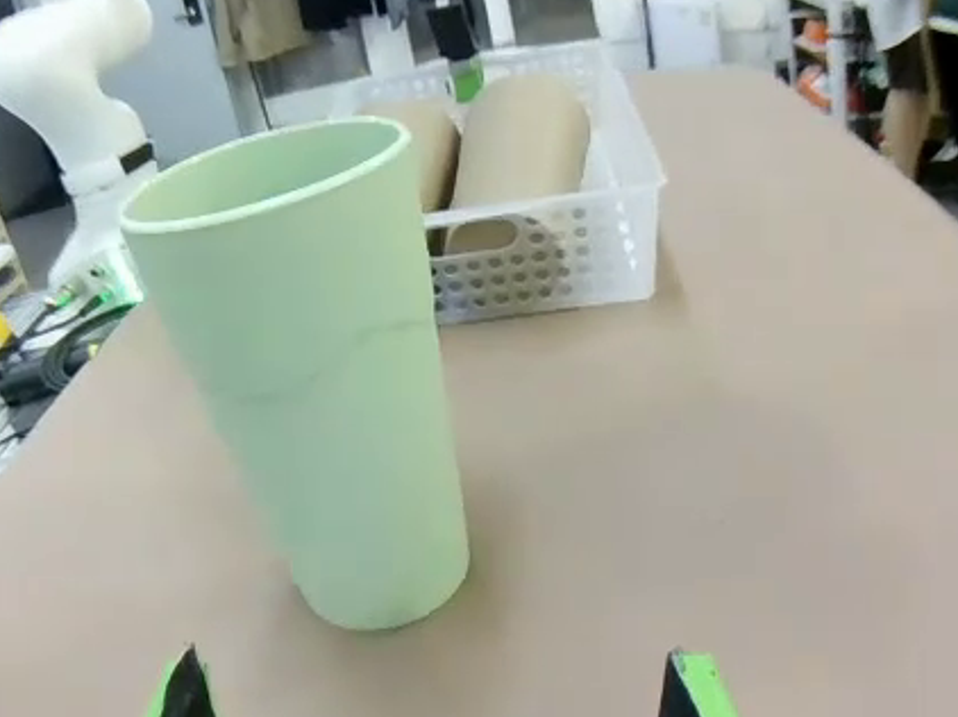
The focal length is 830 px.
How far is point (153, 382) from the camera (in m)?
0.482
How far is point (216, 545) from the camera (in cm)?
34.2
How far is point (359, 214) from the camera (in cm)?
20.0
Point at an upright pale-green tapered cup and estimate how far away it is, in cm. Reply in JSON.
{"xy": [318, 375], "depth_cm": 21.8}
